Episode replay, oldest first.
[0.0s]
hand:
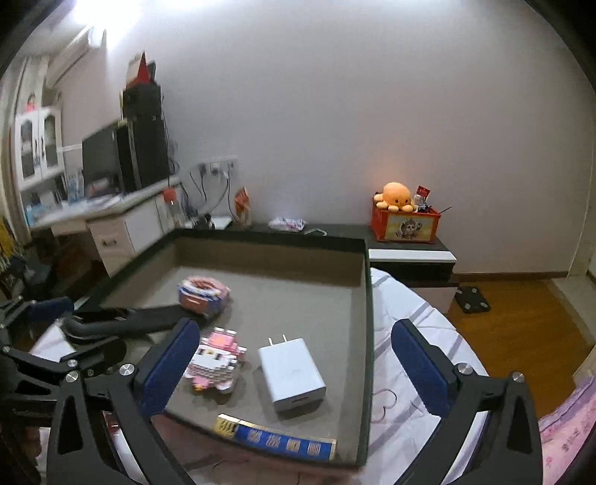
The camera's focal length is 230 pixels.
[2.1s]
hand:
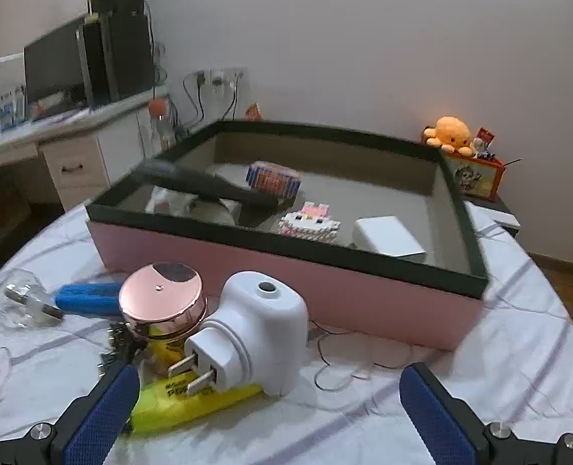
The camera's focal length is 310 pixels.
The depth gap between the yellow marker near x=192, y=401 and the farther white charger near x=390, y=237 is 9.1 cm.
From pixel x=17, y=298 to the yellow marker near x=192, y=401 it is 17.9 cm.
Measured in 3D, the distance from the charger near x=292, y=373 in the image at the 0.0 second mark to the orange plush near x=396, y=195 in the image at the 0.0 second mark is 98.2 cm.
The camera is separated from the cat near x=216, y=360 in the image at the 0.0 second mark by 15.2 cm.
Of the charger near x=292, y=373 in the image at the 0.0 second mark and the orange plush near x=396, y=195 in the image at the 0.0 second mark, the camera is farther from the orange plush.
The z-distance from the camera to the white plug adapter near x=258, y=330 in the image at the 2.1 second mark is 12.7 cm.
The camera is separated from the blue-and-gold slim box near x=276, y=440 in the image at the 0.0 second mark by 10.5 cm.
